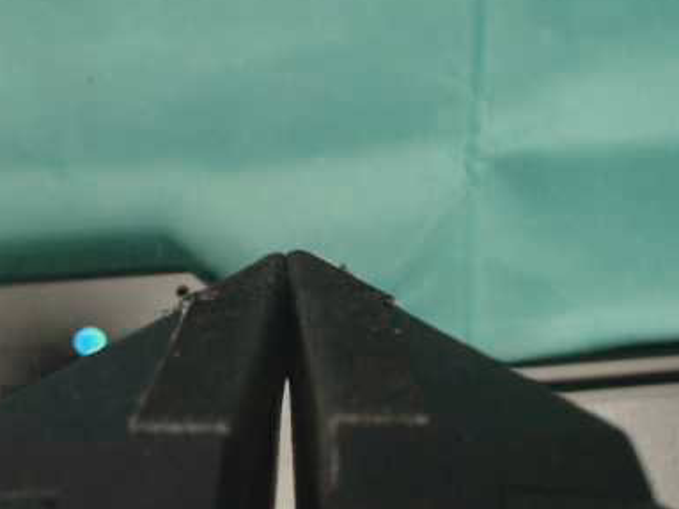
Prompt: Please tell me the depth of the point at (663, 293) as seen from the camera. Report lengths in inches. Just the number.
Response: 15.6

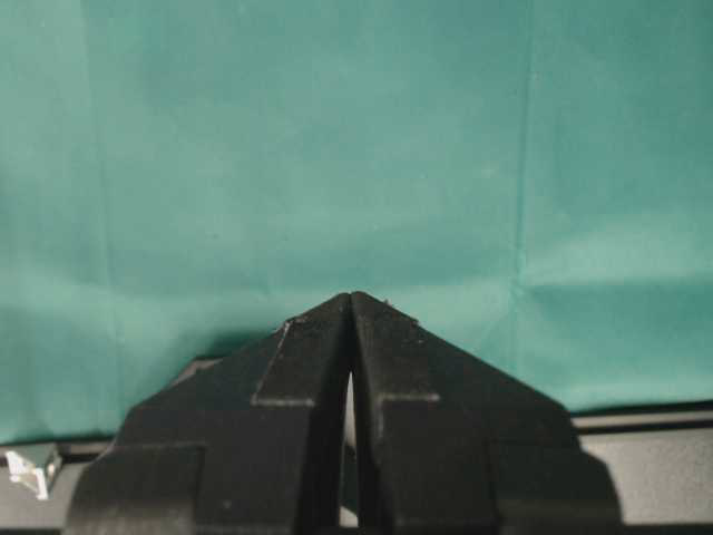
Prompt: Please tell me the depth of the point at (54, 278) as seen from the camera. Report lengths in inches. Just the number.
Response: 15.0

